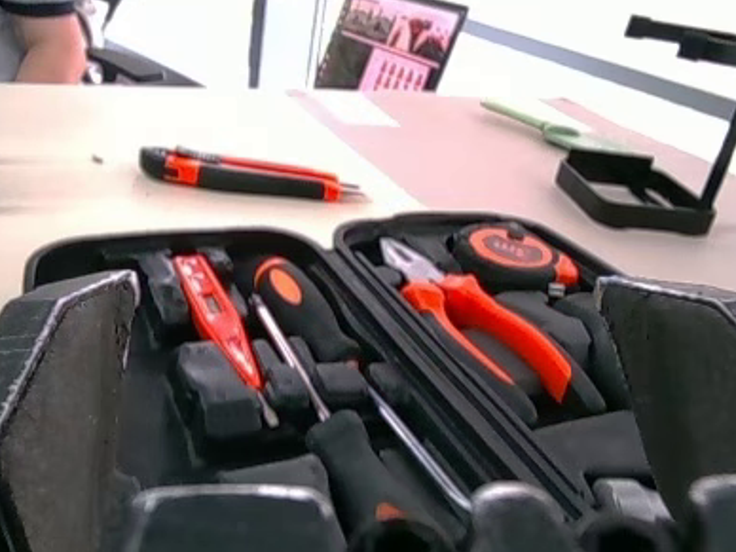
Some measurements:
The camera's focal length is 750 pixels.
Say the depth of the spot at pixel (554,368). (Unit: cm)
Roughly 31.4cm

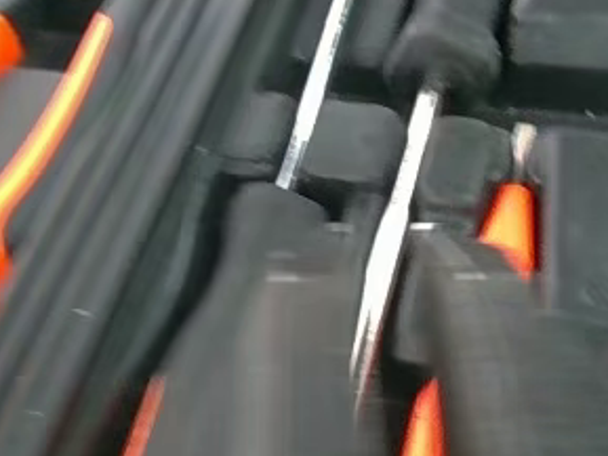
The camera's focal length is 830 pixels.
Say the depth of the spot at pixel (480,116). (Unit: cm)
Roughly 17.5cm

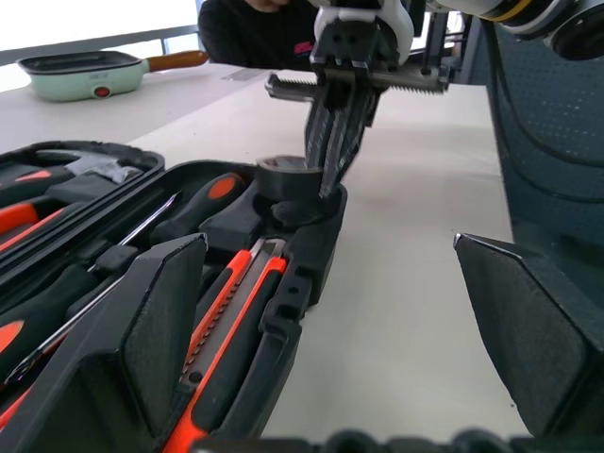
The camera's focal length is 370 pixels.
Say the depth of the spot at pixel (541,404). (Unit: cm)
Roughly 6.8cm

